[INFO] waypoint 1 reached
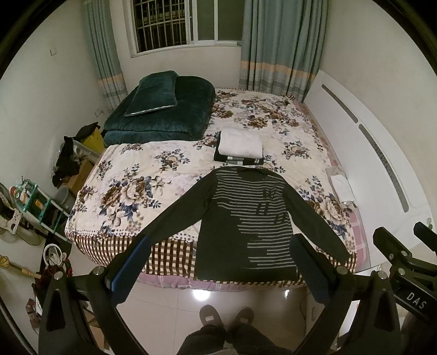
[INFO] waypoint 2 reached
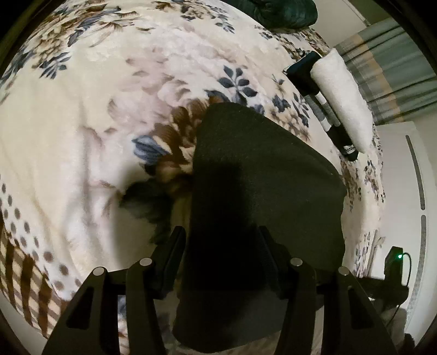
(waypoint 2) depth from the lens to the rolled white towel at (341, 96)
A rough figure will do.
0.25 metres
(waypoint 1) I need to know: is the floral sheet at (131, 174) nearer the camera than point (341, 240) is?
no
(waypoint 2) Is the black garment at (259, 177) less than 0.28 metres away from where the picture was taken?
yes
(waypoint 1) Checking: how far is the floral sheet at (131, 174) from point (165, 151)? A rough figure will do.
0.26 metres
